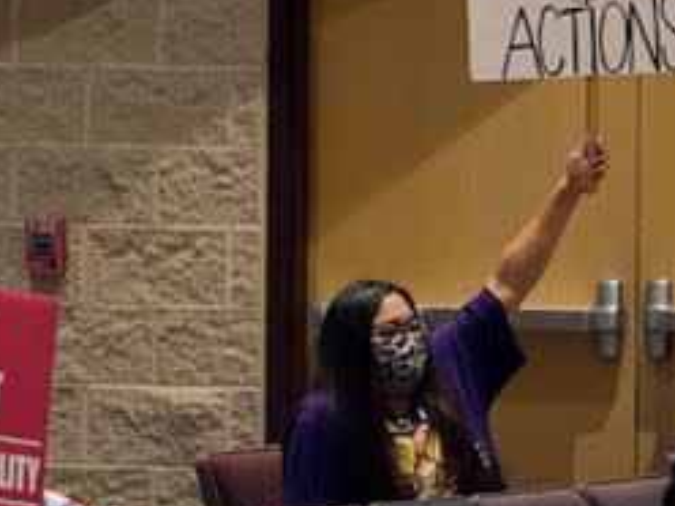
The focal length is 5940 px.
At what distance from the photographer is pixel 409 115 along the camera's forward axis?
18.1 meters

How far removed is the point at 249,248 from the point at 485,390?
2.86 m

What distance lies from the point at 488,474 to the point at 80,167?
11.1 feet

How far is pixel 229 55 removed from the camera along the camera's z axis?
1779 cm

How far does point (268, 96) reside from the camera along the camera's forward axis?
17839 mm

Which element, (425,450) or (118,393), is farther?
(118,393)

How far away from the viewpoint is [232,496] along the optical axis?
15990 millimetres

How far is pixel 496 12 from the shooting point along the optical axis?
15.8m

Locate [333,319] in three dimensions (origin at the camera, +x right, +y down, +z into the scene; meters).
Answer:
(-0.01, 0.16, 14.38)

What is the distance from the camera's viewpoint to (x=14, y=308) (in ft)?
39.9

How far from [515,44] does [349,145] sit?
242 cm

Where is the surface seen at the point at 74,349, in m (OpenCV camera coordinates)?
(-0.79, 0.29, 17.90)

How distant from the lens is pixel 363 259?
18.1m

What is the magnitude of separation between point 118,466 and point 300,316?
732 millimetres

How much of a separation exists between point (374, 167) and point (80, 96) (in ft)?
3.16

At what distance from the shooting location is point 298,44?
18.0 meters

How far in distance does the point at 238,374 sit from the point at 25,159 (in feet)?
2.98

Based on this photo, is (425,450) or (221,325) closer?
(425,450)

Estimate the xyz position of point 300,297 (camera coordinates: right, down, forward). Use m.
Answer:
(-0.11, 0.14, 18.06)

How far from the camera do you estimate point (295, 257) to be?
59.1ft

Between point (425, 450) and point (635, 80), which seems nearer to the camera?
point (425, 450)
